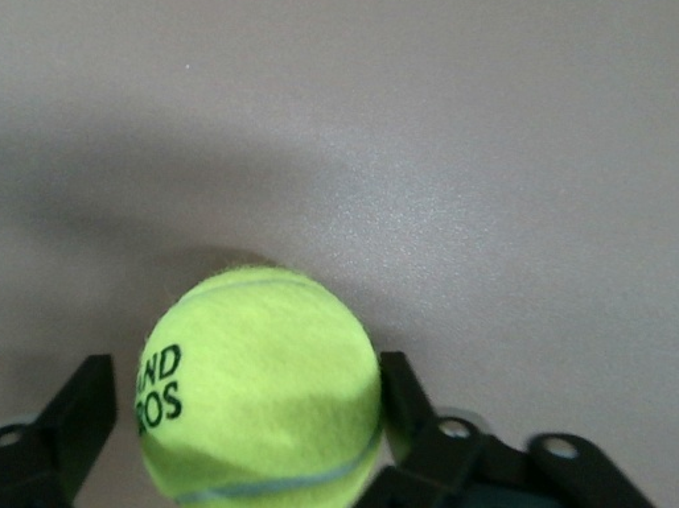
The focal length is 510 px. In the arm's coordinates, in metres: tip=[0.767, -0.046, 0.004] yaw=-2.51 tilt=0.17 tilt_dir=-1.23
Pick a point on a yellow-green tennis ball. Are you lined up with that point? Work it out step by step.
Yellow-green tennis ball: pixel (251, 383)
Spot straight below the gripper: (248, 379)
Error right in the picture ≈ 0.001 m
Error up in the picture ≈ 0.015 m
Picture right, in the arm's axes = (cos(yaw), sin(yaw)) = (cos(-2.51), sin(-2.51)) = (-0.807, -0.590)
Picture up, in the arm's axes = (-sin(yaw), cos(yaw)) = (0.590, -0.807)
Move = error right · picture right + error up · picture up = 0.001 · (-0.807, -0.590) + 0.015 · (0.590, -0.807) = (0.008, -0.013) m
Target = tip + move = (0.767, -0.046) + (0.008, -0.013) = (0.775, -0.059) m
Distance to move = √(0.008² + (-0.013)²) = 0.015 m
Lined up (within 0.02 m)? 0.015 < 0.02, so yes
